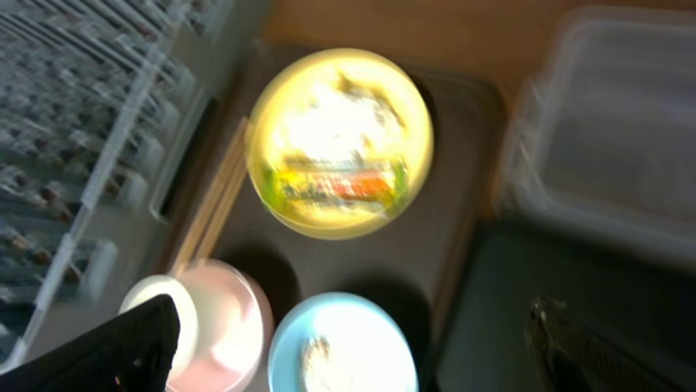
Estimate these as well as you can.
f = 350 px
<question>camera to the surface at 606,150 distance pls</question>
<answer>Approx. 11.4 inches</answer>
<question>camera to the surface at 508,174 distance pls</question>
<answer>Approx. 12.3 inches</answer>
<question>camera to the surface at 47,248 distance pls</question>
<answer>Approx. 17.0 inches</answer>
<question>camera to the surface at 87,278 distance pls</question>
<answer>Approx. 13.3 inches</answer>
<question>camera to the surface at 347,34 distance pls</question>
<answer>Approx. 15.5 inches</answer>
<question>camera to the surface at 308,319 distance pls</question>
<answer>Approx. 12.3 inches</answer>
